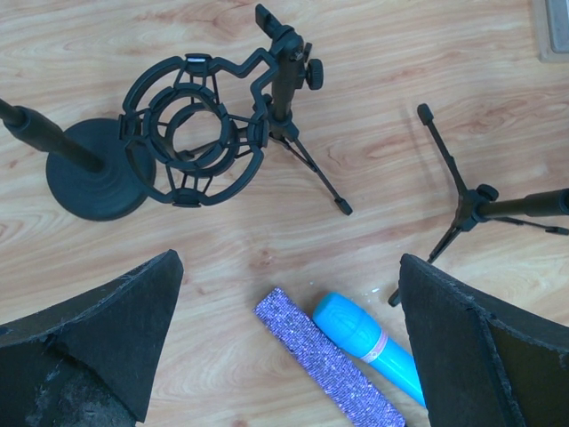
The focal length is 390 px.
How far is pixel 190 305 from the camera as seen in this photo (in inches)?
15.86

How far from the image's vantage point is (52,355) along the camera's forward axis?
2.77 inches

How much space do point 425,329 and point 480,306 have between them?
0.100ft

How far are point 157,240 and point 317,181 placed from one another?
0.603 feet

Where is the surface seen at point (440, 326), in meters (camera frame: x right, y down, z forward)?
(0.045, 0.032, 0.108)

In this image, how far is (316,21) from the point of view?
1.478 feet

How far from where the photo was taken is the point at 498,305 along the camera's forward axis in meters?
0.09

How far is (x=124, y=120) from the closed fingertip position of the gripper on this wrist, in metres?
0.17

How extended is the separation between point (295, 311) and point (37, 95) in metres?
0.36

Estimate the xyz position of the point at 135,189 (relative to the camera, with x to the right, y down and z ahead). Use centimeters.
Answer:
(-15.4, -2.5, 40.0)

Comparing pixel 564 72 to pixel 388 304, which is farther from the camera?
pixel 564 72

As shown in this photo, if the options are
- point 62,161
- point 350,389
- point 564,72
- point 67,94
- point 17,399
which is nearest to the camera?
point 17,399

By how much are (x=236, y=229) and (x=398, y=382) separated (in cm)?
22.5

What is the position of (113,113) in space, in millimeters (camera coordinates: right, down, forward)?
(-188, -110, 424)

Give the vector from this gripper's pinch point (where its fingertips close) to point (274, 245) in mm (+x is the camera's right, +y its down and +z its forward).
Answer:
(-12, 15, 266)

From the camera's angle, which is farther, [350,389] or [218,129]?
[218,129]

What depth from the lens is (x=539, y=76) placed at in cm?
45.6

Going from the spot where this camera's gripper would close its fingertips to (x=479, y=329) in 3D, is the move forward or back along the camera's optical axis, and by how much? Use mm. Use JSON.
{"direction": "back", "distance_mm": 63}

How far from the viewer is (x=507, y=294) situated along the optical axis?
42.1 cm

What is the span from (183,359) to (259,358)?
78 millimetres

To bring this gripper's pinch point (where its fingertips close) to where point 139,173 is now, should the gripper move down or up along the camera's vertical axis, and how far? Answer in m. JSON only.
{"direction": "up", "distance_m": 0.045}

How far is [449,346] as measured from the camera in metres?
0.10

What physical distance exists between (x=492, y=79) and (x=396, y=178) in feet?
0.57

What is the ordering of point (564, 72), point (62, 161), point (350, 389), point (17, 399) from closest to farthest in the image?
point (17, 399), point (350, 389), point (62, 161), point (564, 72)

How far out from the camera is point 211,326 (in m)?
0.40

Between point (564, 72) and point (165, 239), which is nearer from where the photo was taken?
point (165, 239)

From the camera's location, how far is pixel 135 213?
1.353 feet
